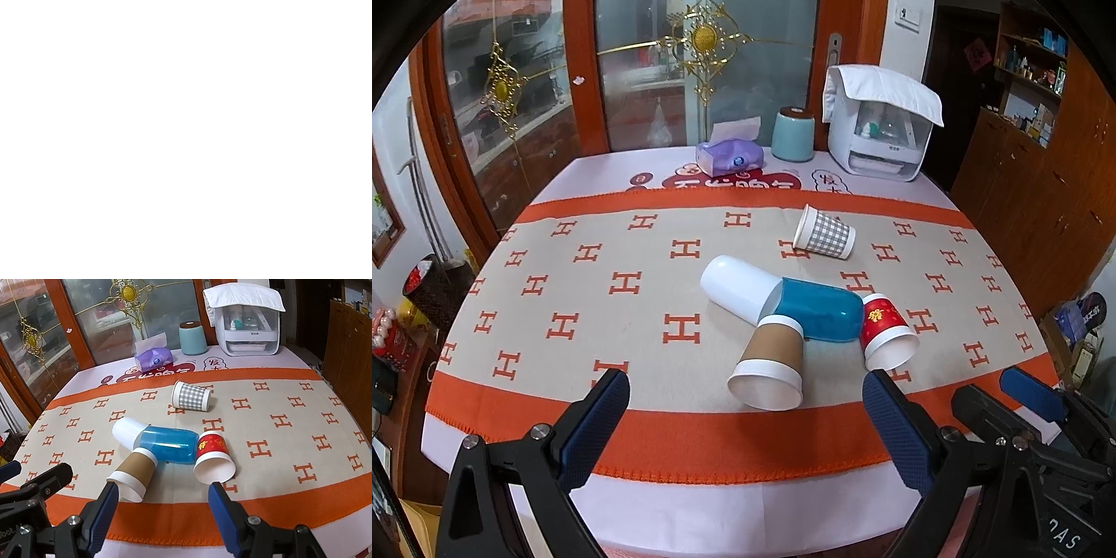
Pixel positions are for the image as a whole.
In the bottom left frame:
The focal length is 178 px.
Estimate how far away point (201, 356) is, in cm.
66.2
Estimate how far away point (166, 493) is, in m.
0.314
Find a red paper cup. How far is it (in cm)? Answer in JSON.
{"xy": [213, 460], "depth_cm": 26.8}
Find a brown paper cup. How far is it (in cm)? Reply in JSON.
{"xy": [134, 472], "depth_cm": 28.9}
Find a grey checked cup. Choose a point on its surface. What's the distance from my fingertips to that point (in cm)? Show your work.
Where the fingertips would meet: at (164, 487), depth ≈ 12.9 cm
Grey checked cup: at (191, 399), depth ≈ 40.8 cm
Forward = object depth - fingertip depth = 40.8 - 12.9 = 27.9 cm
Right of the fingertips ≈ 6.5 cm
Down from the fingertips ≈ -12.8 cm
Distance = √(forward² + right² + down²) = √(27.9² + 6.5² + (-12.8)²) = 31.4 cm
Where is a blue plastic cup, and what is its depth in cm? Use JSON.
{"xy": [167, 446], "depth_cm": 32.3}
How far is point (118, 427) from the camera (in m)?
0.389
